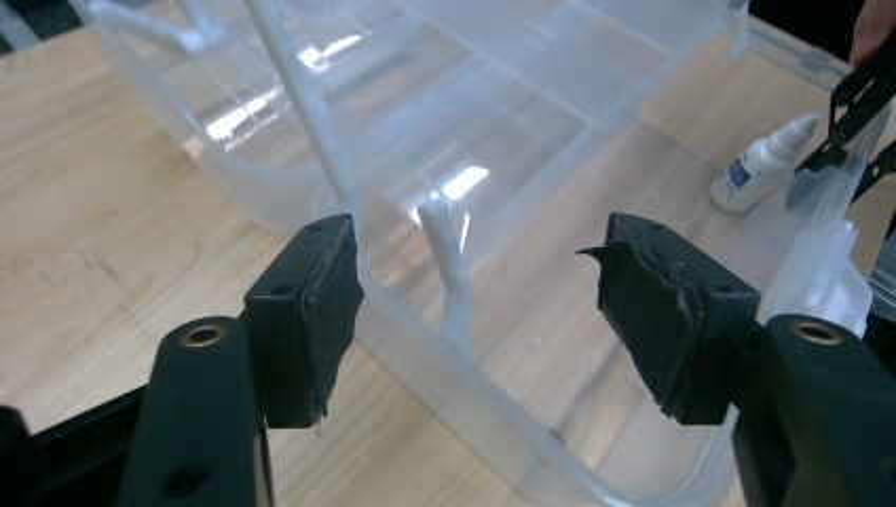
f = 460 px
[request] What's the single small white dropper bottle at (757, 161)'s width?
[reply] 3.0cm.
